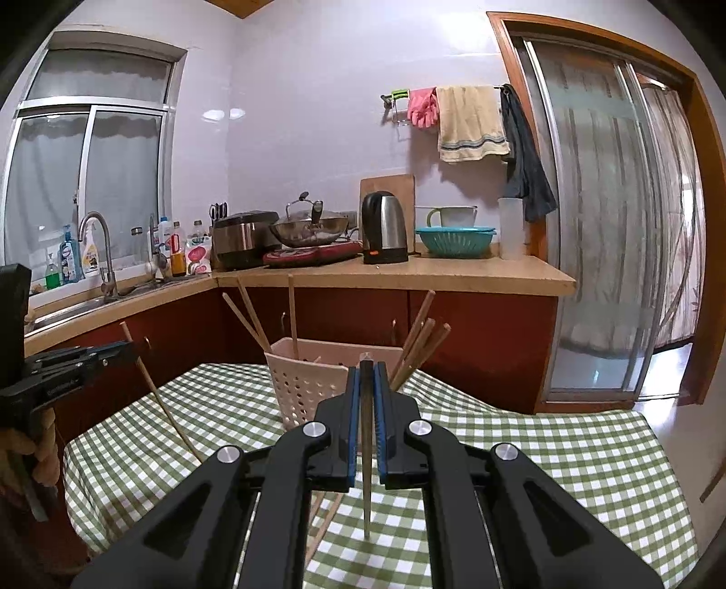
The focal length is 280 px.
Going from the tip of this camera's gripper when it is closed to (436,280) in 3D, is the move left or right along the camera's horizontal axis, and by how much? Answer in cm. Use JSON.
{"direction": "right", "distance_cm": 16.4}

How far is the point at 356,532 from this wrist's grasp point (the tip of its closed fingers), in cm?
23.3

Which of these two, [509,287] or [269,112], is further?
[269,112]

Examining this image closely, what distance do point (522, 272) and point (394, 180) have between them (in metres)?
0.761

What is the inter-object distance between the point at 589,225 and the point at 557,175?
361 millimetres

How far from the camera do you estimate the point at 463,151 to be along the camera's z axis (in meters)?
0.936

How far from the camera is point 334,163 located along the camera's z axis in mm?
1250

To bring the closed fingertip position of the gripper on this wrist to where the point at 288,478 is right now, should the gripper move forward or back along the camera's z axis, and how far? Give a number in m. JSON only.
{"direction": "back", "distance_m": 0.074}

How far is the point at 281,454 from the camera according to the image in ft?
0.210

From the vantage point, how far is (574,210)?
1066 millimetres

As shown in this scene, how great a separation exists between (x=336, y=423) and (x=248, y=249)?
3.661 feet

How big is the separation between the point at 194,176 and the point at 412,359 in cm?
170.6

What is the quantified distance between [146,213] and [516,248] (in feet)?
6.167

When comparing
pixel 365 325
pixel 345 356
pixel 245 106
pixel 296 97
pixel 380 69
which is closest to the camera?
pixel 345 356

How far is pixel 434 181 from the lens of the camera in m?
1.099

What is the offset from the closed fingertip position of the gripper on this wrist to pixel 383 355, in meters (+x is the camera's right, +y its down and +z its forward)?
(0.023, 0.029, 0.233)

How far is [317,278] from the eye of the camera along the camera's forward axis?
0.762 meters

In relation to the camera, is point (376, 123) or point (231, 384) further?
point (376, 123)

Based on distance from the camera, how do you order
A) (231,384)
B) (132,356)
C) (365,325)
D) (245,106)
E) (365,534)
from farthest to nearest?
(245,106) → (365,325) → (231,384) → (365,534) → (132,356)

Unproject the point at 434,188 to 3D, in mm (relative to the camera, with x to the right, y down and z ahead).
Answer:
(299, -511, 1108)

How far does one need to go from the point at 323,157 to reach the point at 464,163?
2.275 feet

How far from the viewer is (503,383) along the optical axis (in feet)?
2.117

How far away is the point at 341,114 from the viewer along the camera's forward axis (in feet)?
3.817

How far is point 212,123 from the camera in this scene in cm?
131.8

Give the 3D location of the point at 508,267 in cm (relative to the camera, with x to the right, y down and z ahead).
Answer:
(39.4, -10.5, 68.9)

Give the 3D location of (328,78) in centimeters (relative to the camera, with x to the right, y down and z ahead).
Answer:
(-20.0, -123.3, 112.3)

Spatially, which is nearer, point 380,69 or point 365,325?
point 365,325
